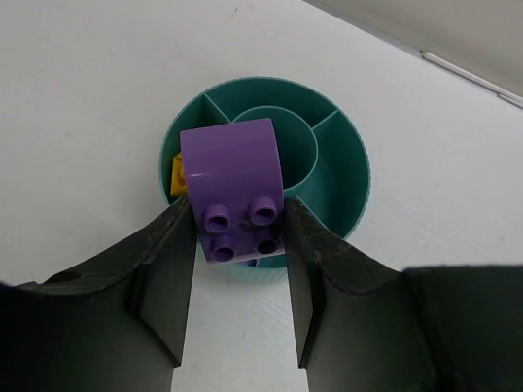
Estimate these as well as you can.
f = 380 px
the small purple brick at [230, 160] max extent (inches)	2
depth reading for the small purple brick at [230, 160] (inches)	5
